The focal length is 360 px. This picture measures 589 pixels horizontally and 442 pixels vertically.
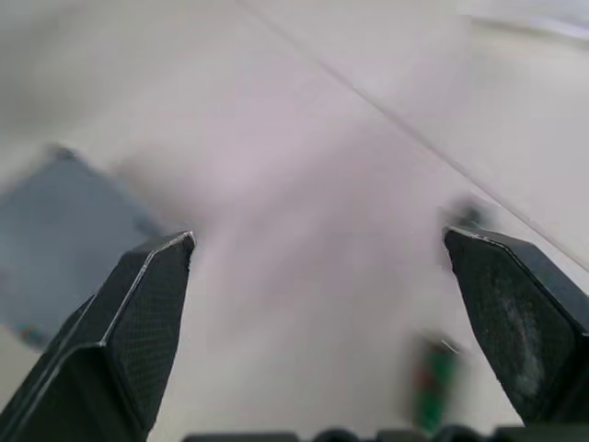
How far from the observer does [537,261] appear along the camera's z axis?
0.07 m

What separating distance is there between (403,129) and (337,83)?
0.06 m

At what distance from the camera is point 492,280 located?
7.8 centimetres

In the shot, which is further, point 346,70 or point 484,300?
point 346,70

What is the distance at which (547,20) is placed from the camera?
0.28 metres

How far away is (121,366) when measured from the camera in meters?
0.06

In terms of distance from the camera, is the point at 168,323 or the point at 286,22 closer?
the point at 168,323

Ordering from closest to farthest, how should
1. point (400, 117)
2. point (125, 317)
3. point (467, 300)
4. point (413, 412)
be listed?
point (125, 317), point (467, 300), point (413, 412), point (400, 117)

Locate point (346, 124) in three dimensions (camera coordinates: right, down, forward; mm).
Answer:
(36, -64, 250)

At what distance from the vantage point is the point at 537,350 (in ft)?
0.21

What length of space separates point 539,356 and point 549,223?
0.18 meters

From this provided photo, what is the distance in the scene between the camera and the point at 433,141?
0.24 meters

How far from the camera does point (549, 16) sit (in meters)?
0.28

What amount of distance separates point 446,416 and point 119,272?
16.5cm

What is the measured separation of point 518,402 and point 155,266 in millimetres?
78

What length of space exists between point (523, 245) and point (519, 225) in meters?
0.16

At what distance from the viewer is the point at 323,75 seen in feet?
0.89

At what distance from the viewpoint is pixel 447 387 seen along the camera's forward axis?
0.556 feet

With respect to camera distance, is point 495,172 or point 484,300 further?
point 495,172

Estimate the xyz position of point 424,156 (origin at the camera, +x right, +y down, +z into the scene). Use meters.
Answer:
(0.085, -0.040, 0.235)

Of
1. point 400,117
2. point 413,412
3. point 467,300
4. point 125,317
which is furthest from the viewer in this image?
point 400,117

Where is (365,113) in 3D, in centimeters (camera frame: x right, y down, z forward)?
(5.0, -7.2, 25.3)
